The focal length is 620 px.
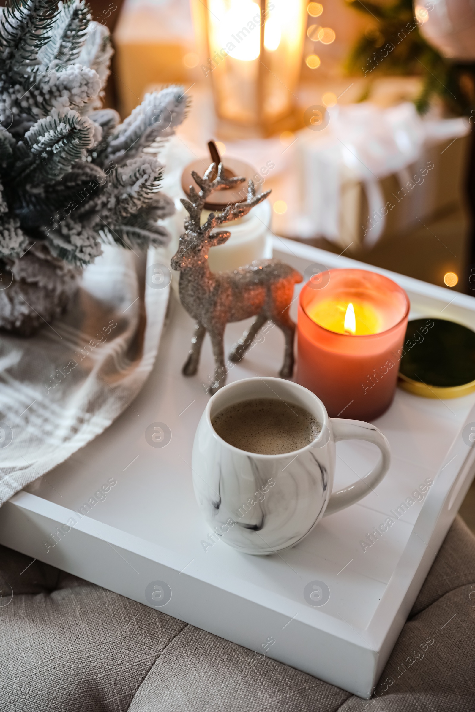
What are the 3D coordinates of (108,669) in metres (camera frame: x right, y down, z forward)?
(-0.11, 0.27, 0.53)

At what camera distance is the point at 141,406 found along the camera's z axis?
68cm

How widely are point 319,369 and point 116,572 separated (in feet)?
0.90

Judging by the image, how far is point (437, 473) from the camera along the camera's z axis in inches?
23.9

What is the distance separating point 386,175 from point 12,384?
38.9 inches

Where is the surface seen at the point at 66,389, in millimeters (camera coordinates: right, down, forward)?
(-189, 37, 690)

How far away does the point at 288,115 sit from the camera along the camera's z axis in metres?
1.59

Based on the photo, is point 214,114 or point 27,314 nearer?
point 27,314

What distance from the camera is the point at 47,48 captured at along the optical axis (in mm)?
627

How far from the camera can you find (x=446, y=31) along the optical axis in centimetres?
108

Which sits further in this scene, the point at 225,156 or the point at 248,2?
the point at 248,2

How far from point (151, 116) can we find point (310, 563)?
1.54ft

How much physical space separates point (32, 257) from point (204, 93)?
1.24 meters

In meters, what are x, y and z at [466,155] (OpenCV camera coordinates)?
(0.54, -0.47, 1.47)

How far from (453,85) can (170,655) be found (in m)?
1.23

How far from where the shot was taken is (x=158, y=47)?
5.85 ft

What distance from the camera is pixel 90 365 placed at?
711mm

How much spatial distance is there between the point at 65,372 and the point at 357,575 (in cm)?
38

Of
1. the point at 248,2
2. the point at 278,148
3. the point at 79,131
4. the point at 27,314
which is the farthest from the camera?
the point at 278,148

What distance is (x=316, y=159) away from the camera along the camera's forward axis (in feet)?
4.65

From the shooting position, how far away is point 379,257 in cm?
159

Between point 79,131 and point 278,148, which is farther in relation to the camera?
point 278,148

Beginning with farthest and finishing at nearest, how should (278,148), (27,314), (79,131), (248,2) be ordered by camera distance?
(278,148), (248,2), (27,314), (79,131)
